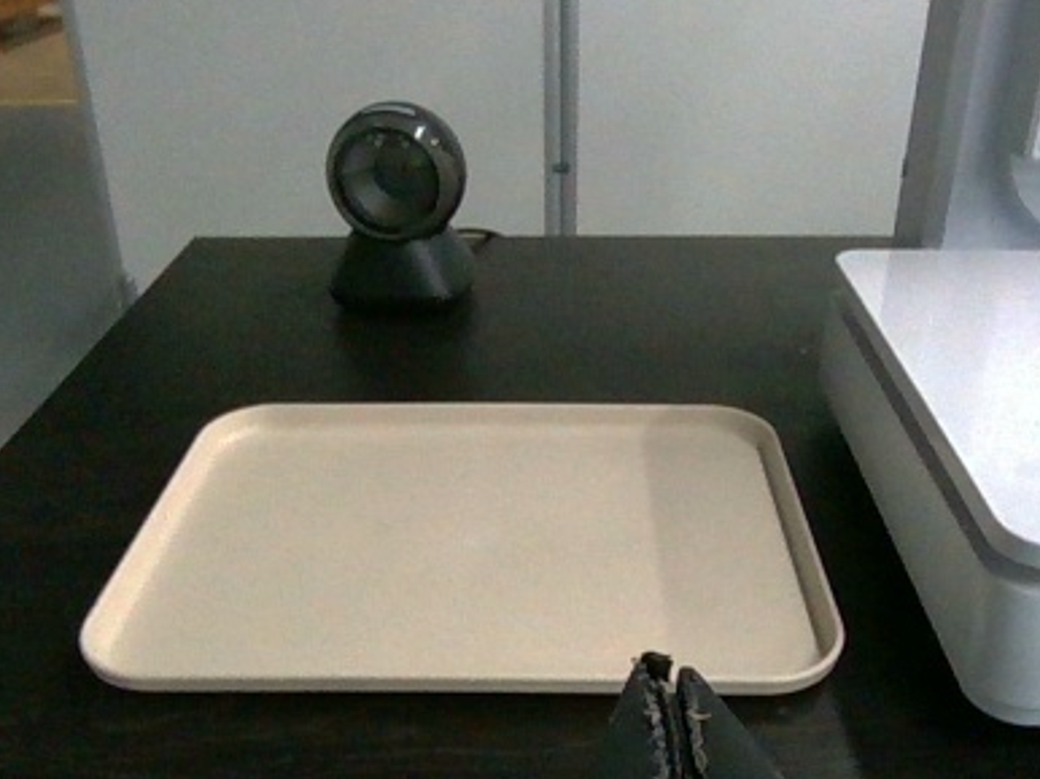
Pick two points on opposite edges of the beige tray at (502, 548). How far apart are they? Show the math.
Physical size: about 30.2 cm
Edges: (130, 548), (812, 548)
Size in pixels = 812 - 130 = 682 px
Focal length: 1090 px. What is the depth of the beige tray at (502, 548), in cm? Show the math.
Distance from the camera = focal length * physical size / size in pixels = 1090 * 30.2 / 682 = 48.3 cm
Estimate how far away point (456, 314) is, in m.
0.736
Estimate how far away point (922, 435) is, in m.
0.446
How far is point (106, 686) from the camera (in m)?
0.423
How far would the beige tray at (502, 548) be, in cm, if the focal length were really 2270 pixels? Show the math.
Distance from the camera = focal length * physical size / size in pixels = 2270 * 30.2 / 682 = 100.5 cm
